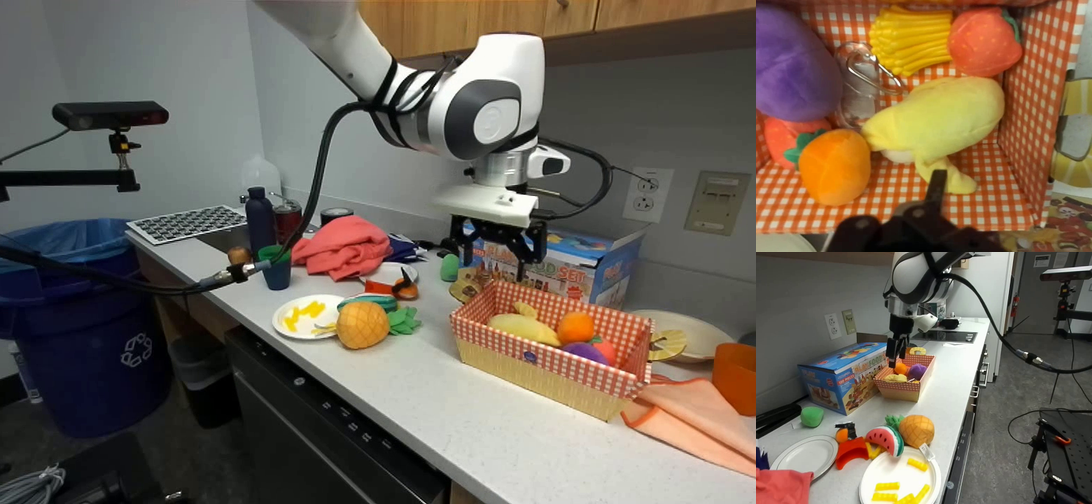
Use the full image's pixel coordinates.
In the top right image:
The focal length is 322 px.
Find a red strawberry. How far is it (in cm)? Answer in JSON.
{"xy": [983, 42], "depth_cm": 22.1}
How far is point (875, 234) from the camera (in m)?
0.104
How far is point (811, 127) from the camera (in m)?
0.261
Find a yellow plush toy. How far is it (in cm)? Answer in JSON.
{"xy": [940, 115], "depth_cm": 24.2}
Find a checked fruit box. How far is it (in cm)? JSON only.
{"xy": [1038, 92], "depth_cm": 22.7}
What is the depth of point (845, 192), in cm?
24.7
